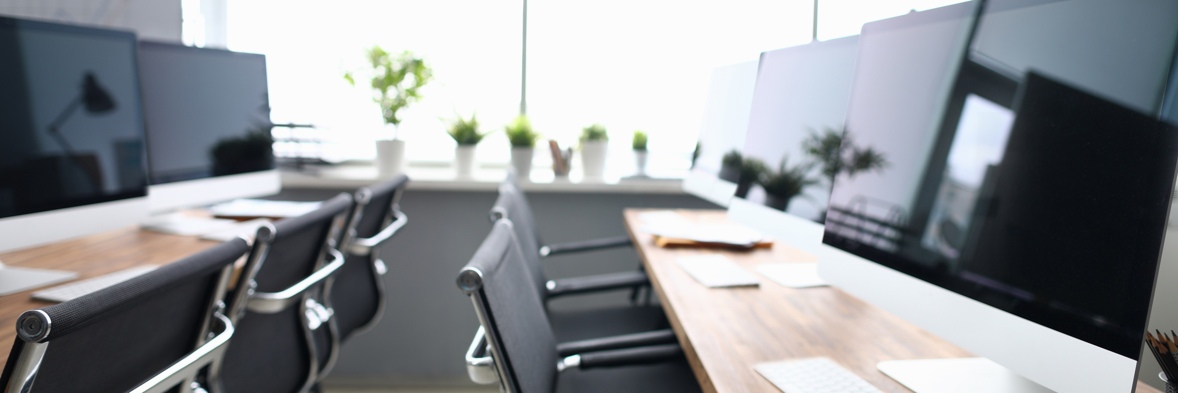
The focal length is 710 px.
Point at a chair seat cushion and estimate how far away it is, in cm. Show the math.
Location: (606, 321)
Endpoints: (553, 326), (666, 316)
Size in the image = √((666 - 553)² + (326 - 316)²) = 113 px
Actual size ≈ 33.1 cm
Distance = focal length × actual size / size in the image = 710 × 33.1 / 113 = 208.0 cm
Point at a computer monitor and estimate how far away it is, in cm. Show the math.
Location: (789, 135)
Endpoints: (773, 234), (815, 43)
Size in the image = √((815 - 773)² + (234 - 43)²) = 196 px
Actual size ≈ 47.9 cm
Distance = focal length × actual size / size in the image = 710 × 47.9 / 196 = 173.5 cm
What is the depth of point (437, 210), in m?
2.910
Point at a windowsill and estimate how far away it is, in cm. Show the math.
Location: (473, 183)
Endpoints: (282, 176), (681, 187)
Size in the image = √((681 - 282)² + (187 - 176)²) = 399 px
Actual size ≈ 162.5 cm
Distance = focal length × actual size / size in the image = 710 × 162.5 / 399 = 289.2 cm
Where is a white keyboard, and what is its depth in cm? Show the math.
Location: (90, 285)
Endpoints: (33, 297), (158, 266)
Size in the image = √((158 - 33)² + (297 - 266)²) = 129 px
Actual size ≈ 25.6 cm
Distance = focal length × actual size / size in the image = 710 × 25.6 / 129 = 140.9 cm
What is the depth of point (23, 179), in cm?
148.6
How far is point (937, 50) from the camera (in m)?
1.166
